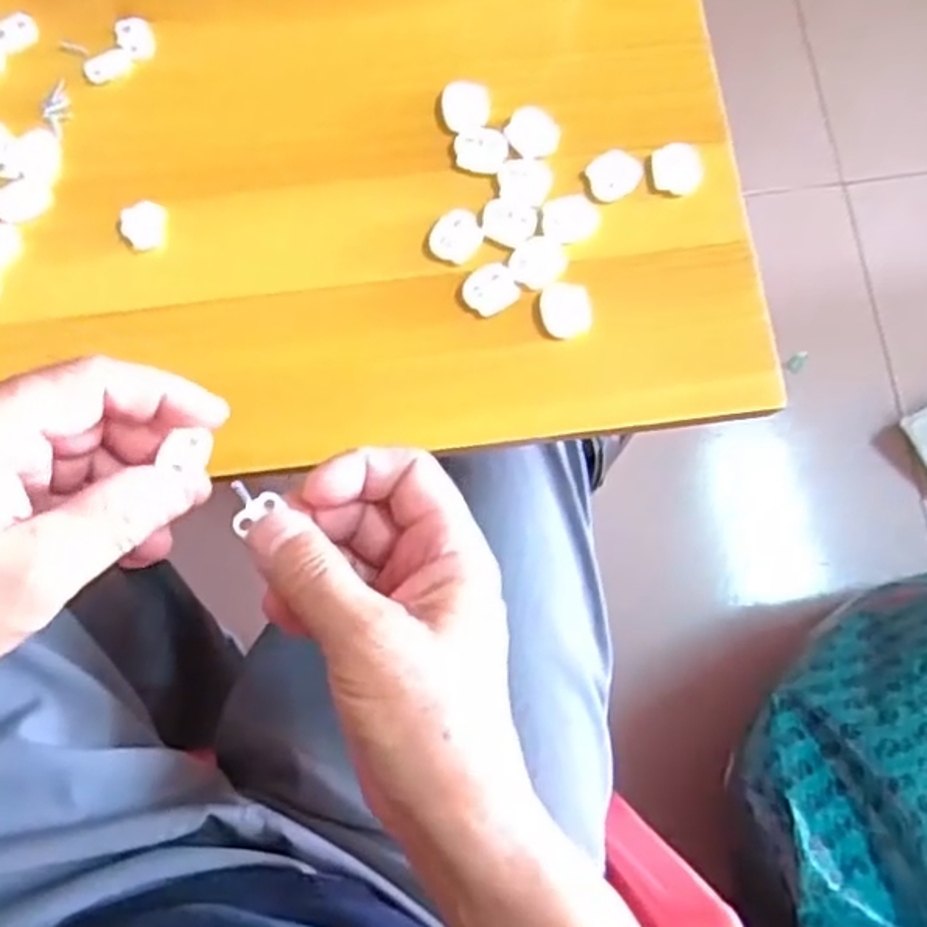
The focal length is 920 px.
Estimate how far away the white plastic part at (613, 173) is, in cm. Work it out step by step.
Edges: (583, 173), (644, 173)
Actual size ≈ 2.6 cm
Size in pixels = 644 − 583 = 61 px
Distance = focal length × actual size ÷ size in pixels = 920 × 2.6 ÷ 61 = 39.2 cm
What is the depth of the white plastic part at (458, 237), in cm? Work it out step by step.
Edges: (427, 237), (484, 237)
Actual size ≈ 2.4 cm
Size in pixels = 484 − 427 = 57 px
Distance = focal length × actual size ÷ size in pixels = 920 × 2.4 ÷ 57 = 38.7 cm
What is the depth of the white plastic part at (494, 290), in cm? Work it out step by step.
Edges: (464, 305), (513, 274)
Actual size ≈ 2.4 cm
Size in pixels = √((513 − 464)² + (305 − 274)²) = 58 px
Distance = focal length × actual size ÷ size in pixels = 920 × 2.4 ÷ 58 = 38.1 cm
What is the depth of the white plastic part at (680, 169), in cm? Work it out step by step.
Edges: (649, 169), (704, 169)
Actual size ≈ 2.4 cm
Size in pixels = 704 − 649 = 55 px
Distance = focal length × actual size ÷ size in pixels = 920 × 2.4 ÷ 55 = 40.1 cm
